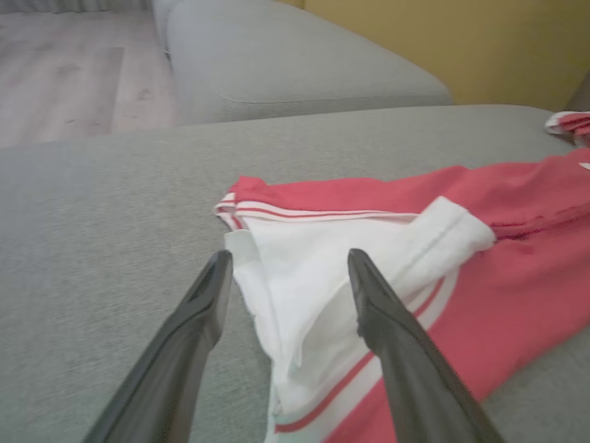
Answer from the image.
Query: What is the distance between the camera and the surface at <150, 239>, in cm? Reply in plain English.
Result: The camera is separated from the surface at <150, 239> by 19.4 cm.
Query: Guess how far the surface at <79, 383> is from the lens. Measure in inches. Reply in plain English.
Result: The surface at <79, 383> has a depth from the camera of 5.1 in.
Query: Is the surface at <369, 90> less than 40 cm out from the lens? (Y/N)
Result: N
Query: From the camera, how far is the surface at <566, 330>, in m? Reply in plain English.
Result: Seen from the camera, the surface at <566, 330> lies at a depth of 0.165 m.
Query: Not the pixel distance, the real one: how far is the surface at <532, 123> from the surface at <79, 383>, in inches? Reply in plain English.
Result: The 3D distance between the surface at <532, 123> and the surface at <79, 383> comes to 23.2 in.
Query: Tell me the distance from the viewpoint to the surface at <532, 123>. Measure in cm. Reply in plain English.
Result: The camera sees the surface at <532, 123> at a depth of 44.2 cm.
